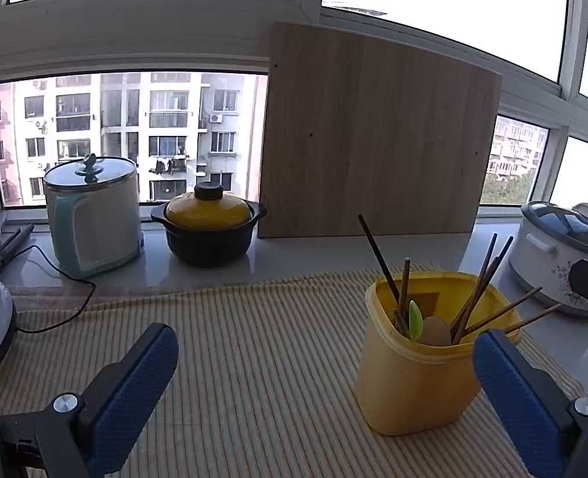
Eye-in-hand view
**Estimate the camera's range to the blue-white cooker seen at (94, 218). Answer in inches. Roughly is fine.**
It's roughly 19 in from the lens.

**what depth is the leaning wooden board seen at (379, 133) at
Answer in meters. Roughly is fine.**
0.68 m from the camera.

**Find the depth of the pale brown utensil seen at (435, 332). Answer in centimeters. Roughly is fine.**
Looks like 26 cm.

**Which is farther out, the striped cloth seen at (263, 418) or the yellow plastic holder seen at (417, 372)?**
The more distant is the striped cloth.

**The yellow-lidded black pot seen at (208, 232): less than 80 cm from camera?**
yes

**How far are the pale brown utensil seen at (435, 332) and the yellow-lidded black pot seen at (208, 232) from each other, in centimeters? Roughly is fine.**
Just about 38 cm.

